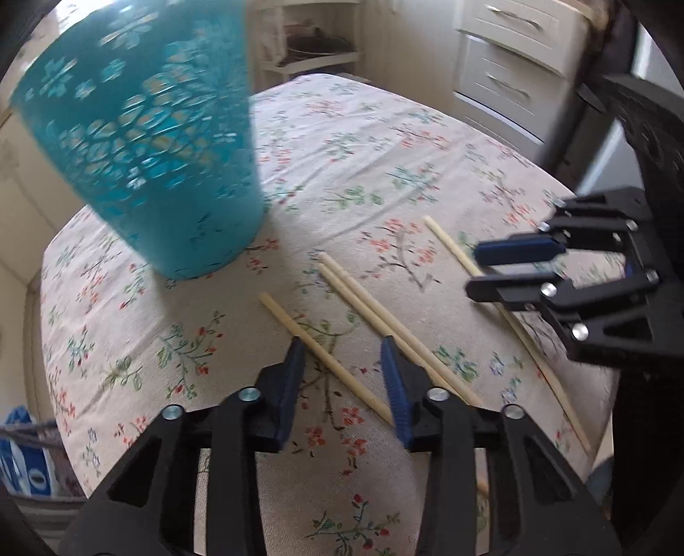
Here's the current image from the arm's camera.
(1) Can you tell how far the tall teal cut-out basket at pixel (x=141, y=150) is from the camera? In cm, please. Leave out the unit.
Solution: 7.1
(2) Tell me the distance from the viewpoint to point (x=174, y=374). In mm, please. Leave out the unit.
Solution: 120
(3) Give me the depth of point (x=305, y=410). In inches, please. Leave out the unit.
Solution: 4.5
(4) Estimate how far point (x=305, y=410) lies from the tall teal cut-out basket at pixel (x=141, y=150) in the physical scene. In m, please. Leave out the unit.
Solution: 0.134
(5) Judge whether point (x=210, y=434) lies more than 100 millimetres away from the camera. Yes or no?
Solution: no
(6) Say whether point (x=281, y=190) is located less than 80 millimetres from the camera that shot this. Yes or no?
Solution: no
